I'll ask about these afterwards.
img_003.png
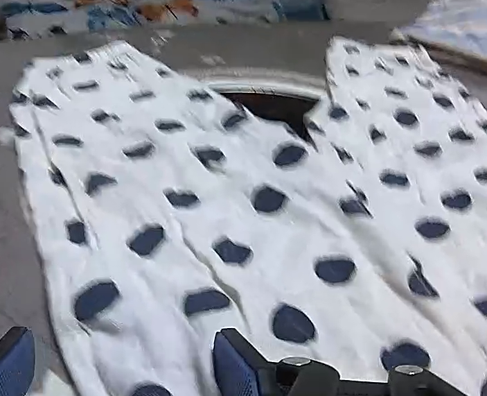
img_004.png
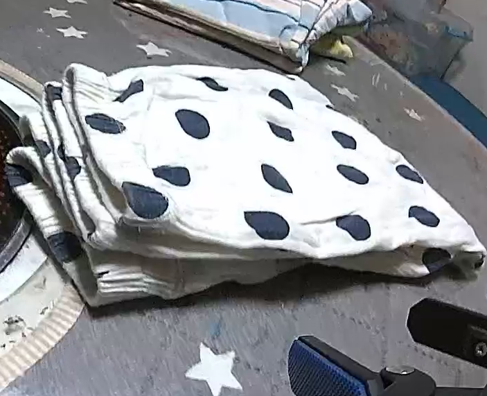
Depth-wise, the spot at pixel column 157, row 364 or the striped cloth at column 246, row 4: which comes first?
the spot at pixel column 157, row 364
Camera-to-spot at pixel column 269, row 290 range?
25.2 cm
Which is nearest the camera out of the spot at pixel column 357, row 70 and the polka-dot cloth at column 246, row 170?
the polka-dot cloth at column 246, row 170
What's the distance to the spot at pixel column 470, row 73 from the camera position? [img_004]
178.7 cm
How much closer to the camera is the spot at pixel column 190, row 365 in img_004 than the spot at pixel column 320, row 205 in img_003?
6.6 cm
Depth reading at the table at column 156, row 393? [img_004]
18.7 cm
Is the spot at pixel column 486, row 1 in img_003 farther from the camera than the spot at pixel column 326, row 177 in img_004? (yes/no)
yes
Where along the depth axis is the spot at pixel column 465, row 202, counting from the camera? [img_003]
28.4 cm
